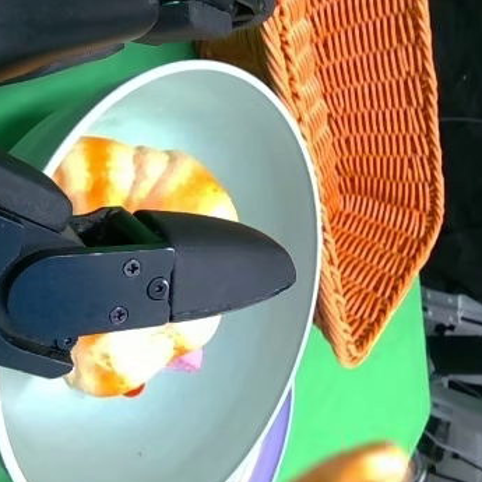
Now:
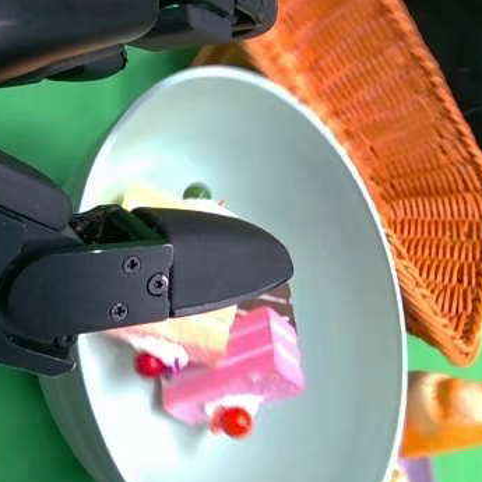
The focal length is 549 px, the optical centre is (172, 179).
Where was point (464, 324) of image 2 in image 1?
[363, 330]
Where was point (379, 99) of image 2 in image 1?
[370, 97]
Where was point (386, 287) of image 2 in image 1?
[305, 290]
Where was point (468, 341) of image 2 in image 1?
[360, 346]
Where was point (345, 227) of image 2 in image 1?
[290, 224]
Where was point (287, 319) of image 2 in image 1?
hidden
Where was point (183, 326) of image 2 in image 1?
hidden
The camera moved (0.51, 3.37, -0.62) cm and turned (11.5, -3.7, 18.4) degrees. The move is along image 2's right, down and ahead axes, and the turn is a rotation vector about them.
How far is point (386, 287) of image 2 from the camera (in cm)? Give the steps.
Same point in image 1: (305, 290)
Lens distortion: small
Without the rotation = (305, 290) rotated by (-11.5, 3.7, -18.4) degrees = (400, 354)
Parallax in y = 354 − 287 = 67 px
Pixels from centre = 354 − 179 = 175 px
Depth = (focal length × move down − pixels from centre × move ahead) ÷ parallax = (549 × 3.37 − 175 × (-0.62)) ÷ 67 = (1850.13 − (-108.5)) ÷ 67 = 1958.63 ÷ 67 = 29.2 cm
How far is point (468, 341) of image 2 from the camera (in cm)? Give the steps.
Same point in image 1: (360, 346)
Lens distortion: too large to triangulate
Depth ≈ 36.2 cm
